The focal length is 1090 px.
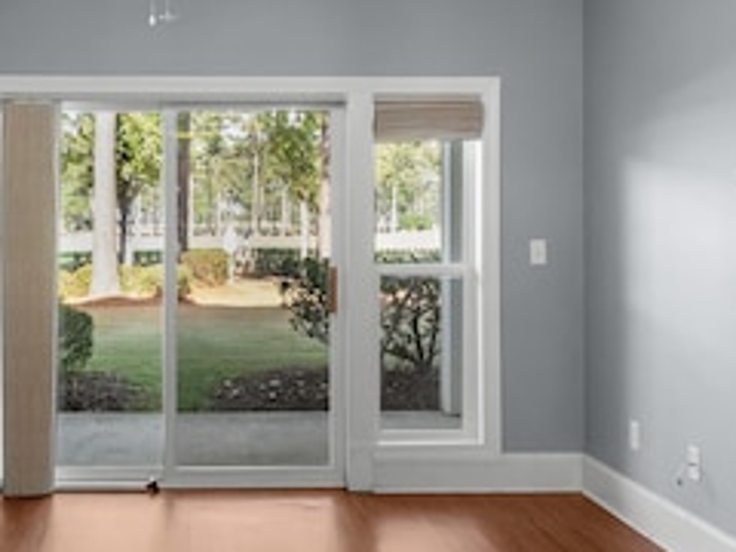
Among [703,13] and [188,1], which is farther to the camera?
[188,1]

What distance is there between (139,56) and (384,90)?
125 cm

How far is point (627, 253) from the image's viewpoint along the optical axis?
17.0ft

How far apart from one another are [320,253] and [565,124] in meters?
1.41

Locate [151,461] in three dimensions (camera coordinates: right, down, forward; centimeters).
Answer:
(-115, 98, 568)

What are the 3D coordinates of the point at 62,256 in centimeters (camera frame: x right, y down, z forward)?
(-158, -10, 548)

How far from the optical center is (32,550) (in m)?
4.37

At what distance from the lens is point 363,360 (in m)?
5.57

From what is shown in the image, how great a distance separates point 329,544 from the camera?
460cm

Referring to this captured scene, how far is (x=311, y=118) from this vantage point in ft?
18.5

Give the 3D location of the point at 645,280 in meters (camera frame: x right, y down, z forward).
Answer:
(1.21, 0.02, 5.00)

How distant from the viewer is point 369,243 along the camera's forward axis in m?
5.59

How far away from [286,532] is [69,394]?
1618 millimetres

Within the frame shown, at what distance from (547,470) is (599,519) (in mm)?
589

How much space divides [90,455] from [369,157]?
2.15 meters

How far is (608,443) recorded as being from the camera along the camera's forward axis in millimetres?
5412

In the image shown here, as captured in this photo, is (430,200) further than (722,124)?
Yes

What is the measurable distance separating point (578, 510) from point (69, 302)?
8.94ft

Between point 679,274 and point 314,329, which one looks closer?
point 679,274

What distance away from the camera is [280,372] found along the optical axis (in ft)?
18.8

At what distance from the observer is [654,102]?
16.0 ft
